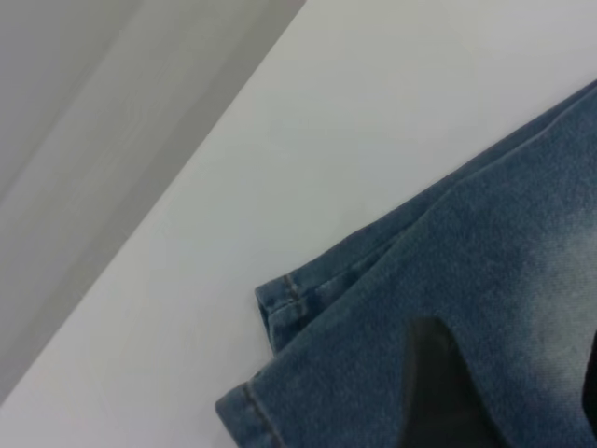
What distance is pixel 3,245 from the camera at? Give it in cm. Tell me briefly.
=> Along the camera's viewing axis, pixel 3,245 is 32.9 centimetres out.
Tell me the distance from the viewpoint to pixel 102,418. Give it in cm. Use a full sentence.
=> The distance between the camera and pixel 102,418 comes out to 27.7 centimetres.
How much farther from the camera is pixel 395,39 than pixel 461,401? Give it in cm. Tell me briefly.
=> The extra depth of pixel 395,39 over pixel 461,401 is 21.3 centimetres.
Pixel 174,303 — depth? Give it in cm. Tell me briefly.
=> Pixel 174,303 is at a depth of 28.7 centimetres.
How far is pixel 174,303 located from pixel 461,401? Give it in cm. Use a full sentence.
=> The segment joining pixel 174,303 and pixel 461,401 has a length of 21.8 centimetres.
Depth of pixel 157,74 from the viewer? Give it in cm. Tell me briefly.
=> Pixel 157,74 appears at a camera distance of 34.1 centimetres.
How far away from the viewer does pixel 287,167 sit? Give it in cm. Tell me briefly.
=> Measured from the camera, pixel 287,167 is 29.6 centimetres away.
